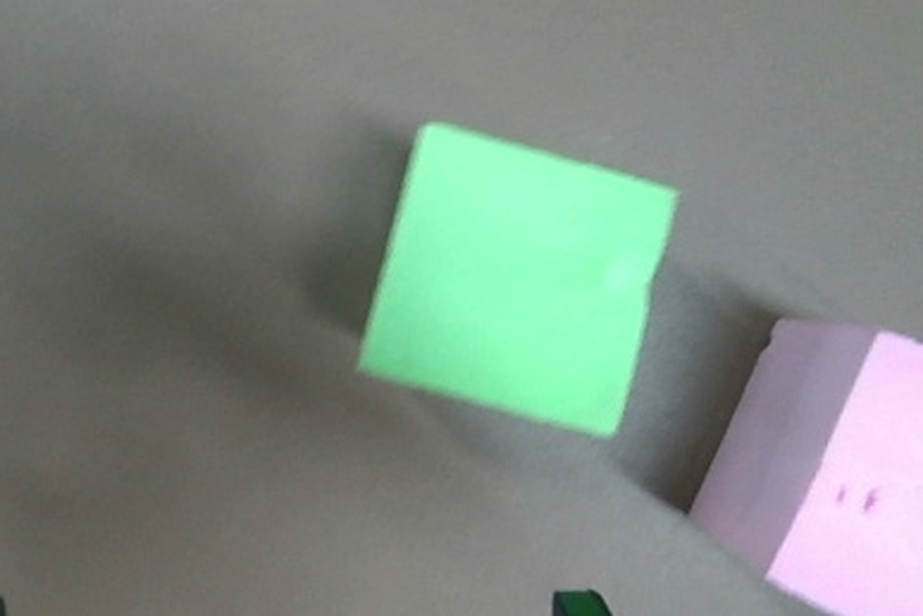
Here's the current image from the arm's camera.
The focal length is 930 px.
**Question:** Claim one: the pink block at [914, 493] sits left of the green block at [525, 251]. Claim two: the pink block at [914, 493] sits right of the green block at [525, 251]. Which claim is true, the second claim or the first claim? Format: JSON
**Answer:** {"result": "the second claim"}

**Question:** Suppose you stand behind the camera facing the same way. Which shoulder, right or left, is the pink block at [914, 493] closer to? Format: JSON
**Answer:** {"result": "right"}

